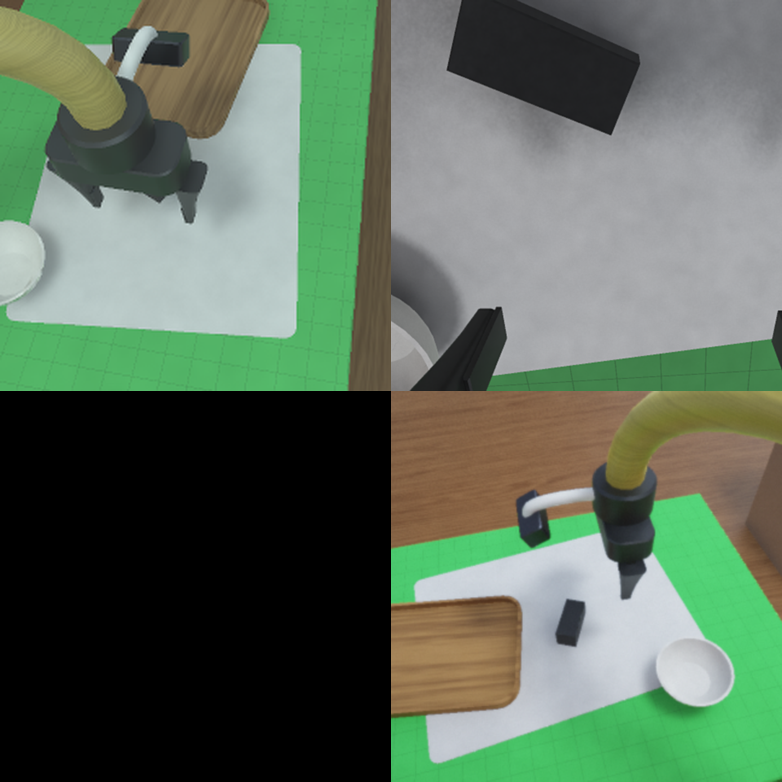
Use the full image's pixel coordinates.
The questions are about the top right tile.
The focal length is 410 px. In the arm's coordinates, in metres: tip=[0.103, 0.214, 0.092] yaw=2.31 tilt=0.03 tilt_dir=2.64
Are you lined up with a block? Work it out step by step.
Block: at (542, 61)
Where the gripper would land: (636, 214)
Error right in the image ≈ -0.035 m
Error up in the image ≈ 0.078 m
Image right, in the arm's axes = (cos(yaw), sin(yaw)) = (cos(2.31), sin(2.31)) = (-0.674, 0.739)
Image up, in the arm's axes = (-sin(yaw), cos(yaw)) = (-0.739, -0.674)
Move = error right × image right + error up × image up = -0.035 × (-0.674, 0.739) + 0.078 × (-0.739, -0.674) = (-0.034, -0.078) m
New position = tip + move = (0.103, 0.214) + (-0.034, -0.078) = (0.069, 0.136) m
Distance to move = √((-0.034)² + (-0.078)²) = 0.085 m
Lined up (within 0.02 m)? 0.085 ≥ 0.02, so no
